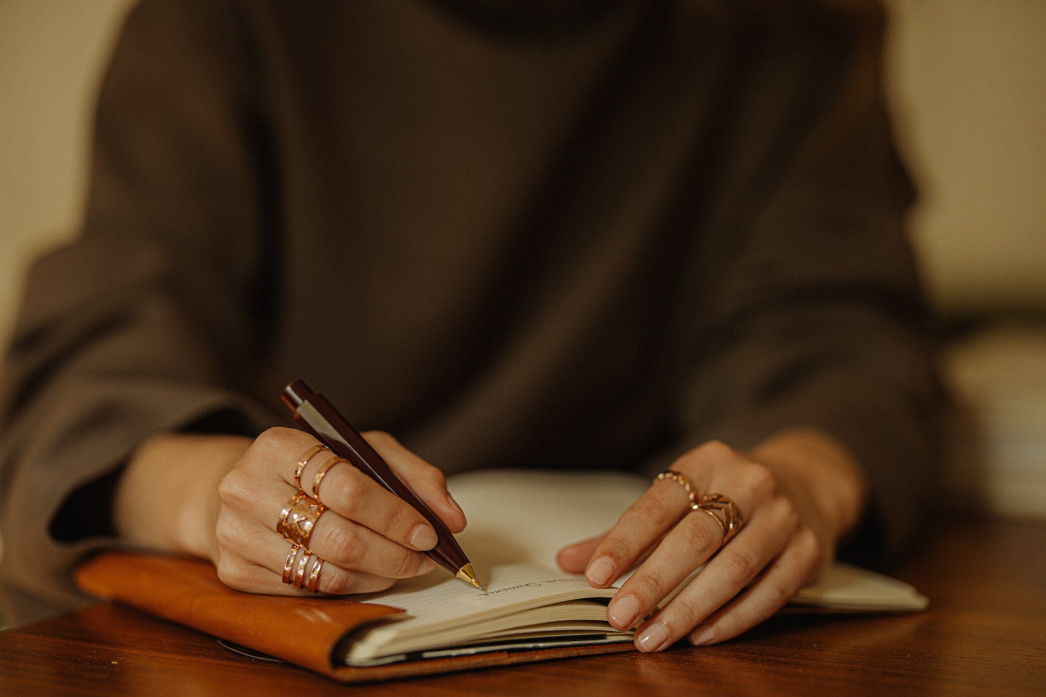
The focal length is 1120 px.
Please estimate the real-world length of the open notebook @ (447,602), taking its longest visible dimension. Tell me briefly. It comes to about 29.2 centimeters.
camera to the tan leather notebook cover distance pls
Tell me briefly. Its depth is about 37.1 centimeters.
